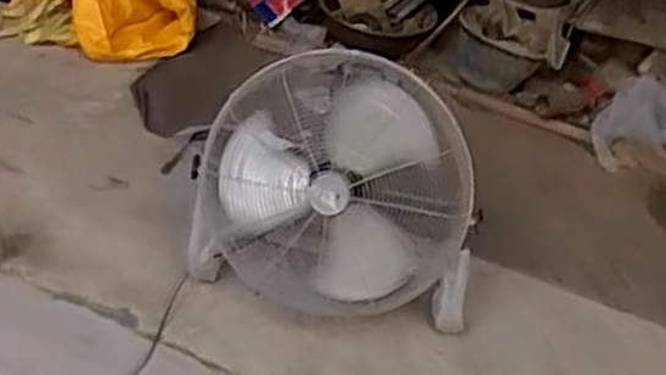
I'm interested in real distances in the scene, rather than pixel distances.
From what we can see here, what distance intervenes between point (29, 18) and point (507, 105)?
1.492 meters

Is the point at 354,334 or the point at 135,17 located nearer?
the point at 354,334

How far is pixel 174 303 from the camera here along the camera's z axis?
1922mm

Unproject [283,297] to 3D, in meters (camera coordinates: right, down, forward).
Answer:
(-0.110, 0.247, 1.911)

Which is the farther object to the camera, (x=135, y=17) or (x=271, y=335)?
(x=135, y=17)

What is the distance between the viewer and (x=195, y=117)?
2.339 metres

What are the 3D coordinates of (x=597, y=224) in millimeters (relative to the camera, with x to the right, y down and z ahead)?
(694, 97, 2230)

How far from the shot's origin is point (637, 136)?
244.5 cm

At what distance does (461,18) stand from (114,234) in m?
1.161

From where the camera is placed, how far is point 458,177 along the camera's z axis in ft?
5.690

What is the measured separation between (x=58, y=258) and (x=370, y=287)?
0.746m

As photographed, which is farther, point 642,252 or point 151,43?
point 151,43

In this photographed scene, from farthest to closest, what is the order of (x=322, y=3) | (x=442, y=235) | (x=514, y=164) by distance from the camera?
(x=322, y=3) > (x=514, y=164) > (x=442, y=235)

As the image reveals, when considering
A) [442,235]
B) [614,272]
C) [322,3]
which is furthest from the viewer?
[322,3]

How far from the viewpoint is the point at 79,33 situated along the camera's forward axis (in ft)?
8.631

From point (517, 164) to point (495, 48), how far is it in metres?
0.356

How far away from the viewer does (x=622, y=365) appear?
185.4cm

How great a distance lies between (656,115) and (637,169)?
0.736 feet

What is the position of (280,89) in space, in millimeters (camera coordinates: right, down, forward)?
(-108, -200, 1748)

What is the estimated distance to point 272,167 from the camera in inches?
68.19

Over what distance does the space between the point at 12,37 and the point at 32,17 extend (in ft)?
0.294

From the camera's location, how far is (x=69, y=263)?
200.0 cm

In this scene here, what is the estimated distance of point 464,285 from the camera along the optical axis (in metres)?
1.830
